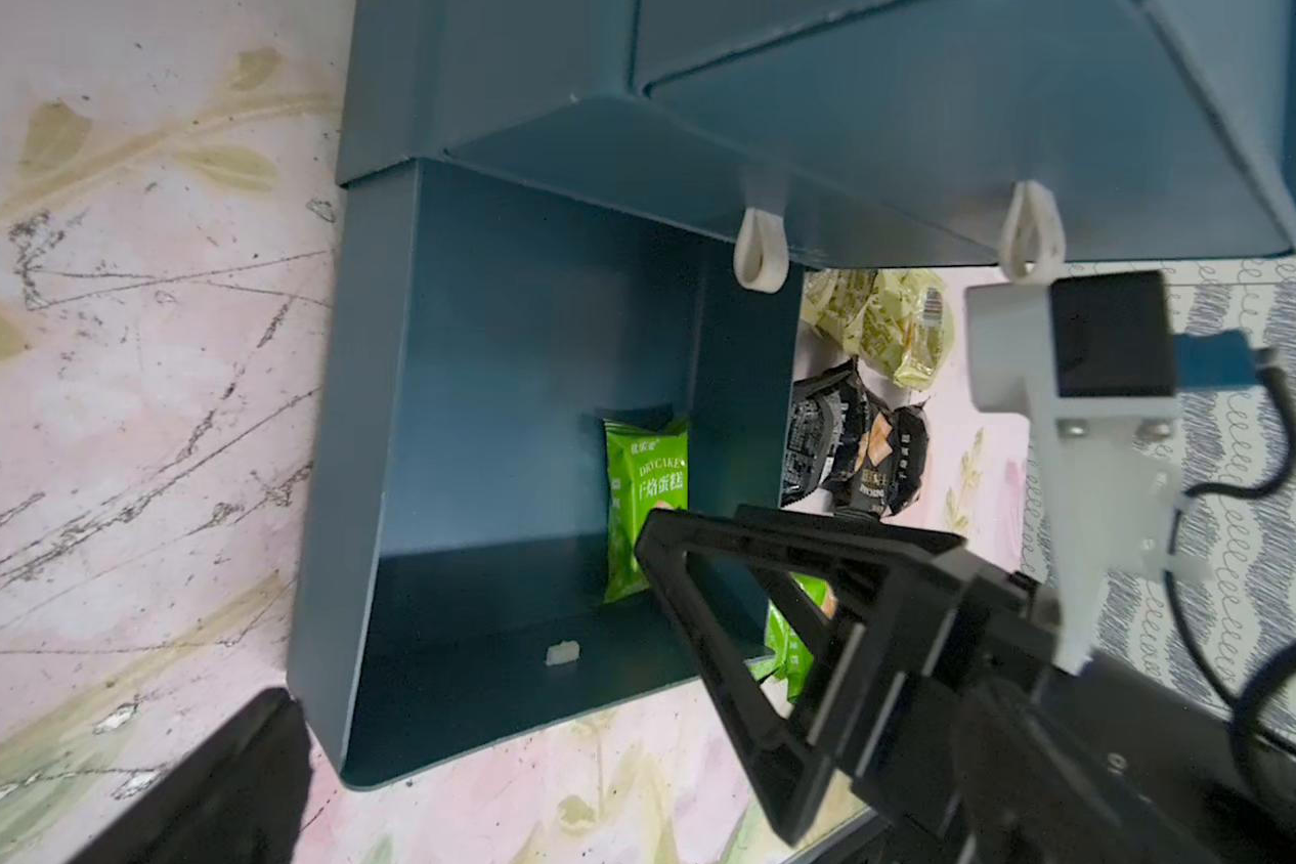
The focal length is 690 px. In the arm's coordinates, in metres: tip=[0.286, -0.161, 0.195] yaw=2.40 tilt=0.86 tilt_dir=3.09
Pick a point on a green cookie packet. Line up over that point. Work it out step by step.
Green cookie packet: at (645, 456)
Spot straight below the gripper: (278, 516)
Error right in the picture: about 0.145 m
Error up in the picture: about 0.008 m
Picture right, in the arm's axes = (cos(yaw), sin(yaw)) = (cos(2.40), sin(2.40)) = (-0.737, 0.675)
Picture up, in the arm's axes = (-sin(yaw), cos(yaw)) = (-0.675, -0.737)
Move = error right * picture right + error up * picture up = 0.145 * (-0.737, 0.675) + 0.008 * (-0.675, -0.737) = (-0.112, 0.092) m
New position = tip + move = (0.286, -0.161) + (-0.112, 0.092) = (0.174, -0.069) m
Length of the move = sqrt((-0.112)^2 + 0.092^2) = 0.145 m
Lined up before the move (within 0.02 m)? 0.145 >= 0.02, so no
